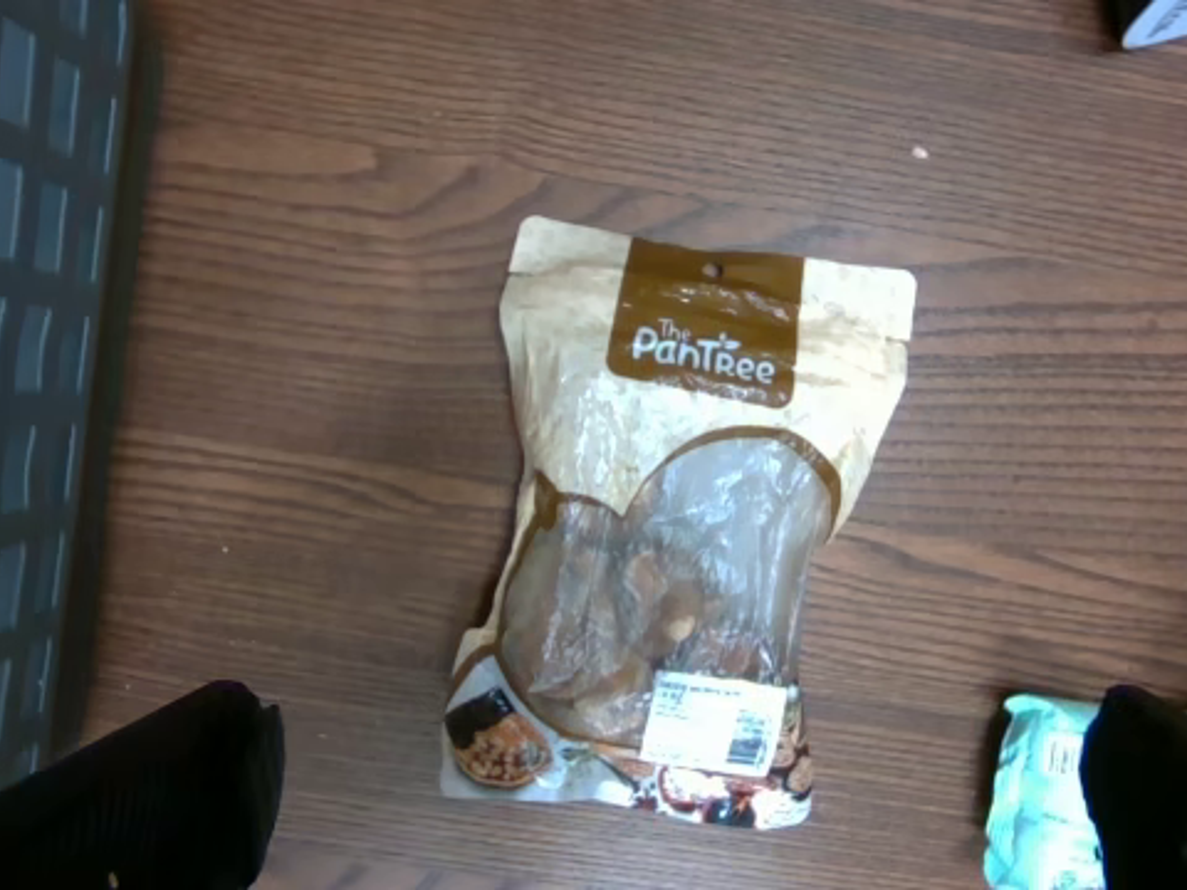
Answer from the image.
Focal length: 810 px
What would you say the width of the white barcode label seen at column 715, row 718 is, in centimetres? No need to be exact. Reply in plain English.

The real width of the white barcode label seen at column 715, row 718 is roughly 5cm.

